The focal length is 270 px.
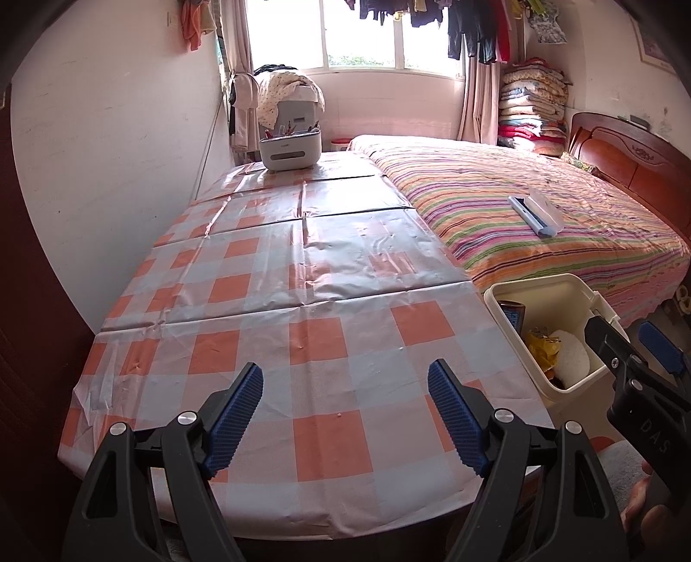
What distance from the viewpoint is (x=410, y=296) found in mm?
309

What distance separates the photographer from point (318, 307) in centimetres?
30.3

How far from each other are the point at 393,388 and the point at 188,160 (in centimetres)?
119.2

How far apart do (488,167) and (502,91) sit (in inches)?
89.42

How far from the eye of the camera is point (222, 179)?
822 millimetres

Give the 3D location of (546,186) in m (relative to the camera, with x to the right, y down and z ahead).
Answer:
(0.725, -0.388, 0.697)

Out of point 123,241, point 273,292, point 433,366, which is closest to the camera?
point 433,366

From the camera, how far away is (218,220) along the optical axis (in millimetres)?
531

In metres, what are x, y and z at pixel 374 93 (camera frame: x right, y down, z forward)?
(0.294, -2.021, 2.115)

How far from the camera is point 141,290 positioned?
35.0cm

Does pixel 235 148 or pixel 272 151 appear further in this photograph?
pixel 235 148

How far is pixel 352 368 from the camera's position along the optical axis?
9.39 inches

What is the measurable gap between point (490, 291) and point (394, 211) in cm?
27.8

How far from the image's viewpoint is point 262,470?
0.538ft

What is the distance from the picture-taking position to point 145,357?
24.7cm

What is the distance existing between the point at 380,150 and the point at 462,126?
201.3cm

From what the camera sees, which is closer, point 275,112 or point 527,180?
point 527,180

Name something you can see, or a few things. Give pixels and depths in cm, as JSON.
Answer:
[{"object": "checked tablecloth", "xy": [302, 303], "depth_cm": 31.0}, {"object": "grey-white caddy", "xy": [290, 149], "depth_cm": 74.2}]
